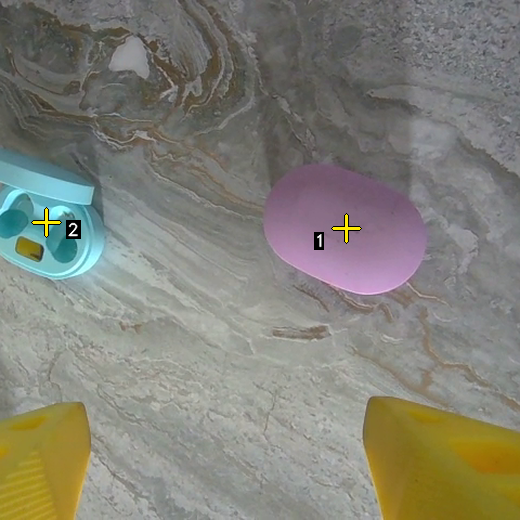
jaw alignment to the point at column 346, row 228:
right 4.3 cm, then up 1.9 cm
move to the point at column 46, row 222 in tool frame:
left 8.2 cm, then up 0.5 cm, then forward 11.5 cm
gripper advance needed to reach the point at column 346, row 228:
7.0 cm
